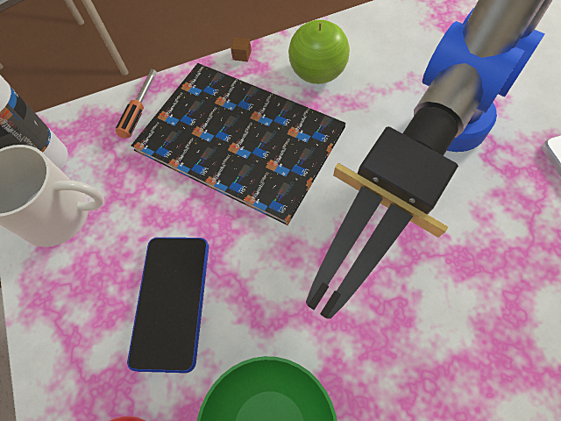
> Compare the depth of the phone near (169,306) and the screwdriver near (133,110). Which is farther?
The screwdriver
> Compare the depth of the book near (241,141) and the spot at (181,53). Which is farther?
The spot at (181,53)
> Compare the depth of the mug near (50,204) and the spot at (29,197). Which is farther?
The spot at (29,197)
> Compare the depth of the spot at (187,94) and the spot at (10,402). Which is farther?
The spot at (10,402)
> the spot at (477,79) further than 70 centimetres from cam
No
> Estimate depth: the spot at (372,157). Use centimetres.
35.3 centimetres
> I'd like the distance from the camera to the spot at (385,197). Use centimetres.
35.8 centimetres
